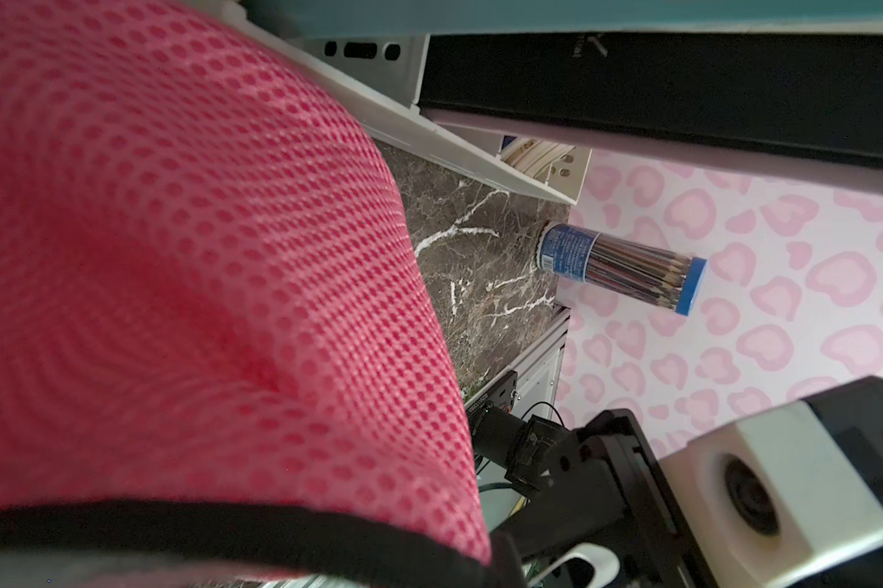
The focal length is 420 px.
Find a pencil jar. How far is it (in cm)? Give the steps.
Pixel: (650, 275)
Edges: (540, 238), (696, 288)
Size in the image = √((696 - 540)² + (288 - 238)²) = 164 px
Real size ≈ 20.1 cm
Distance from the camera = focal length · real size / size in the image = 420 · 20.1 / 164 = 51.5 cm
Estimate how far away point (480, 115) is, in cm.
18.3
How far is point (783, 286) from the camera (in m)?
0.61
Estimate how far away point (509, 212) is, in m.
0.48
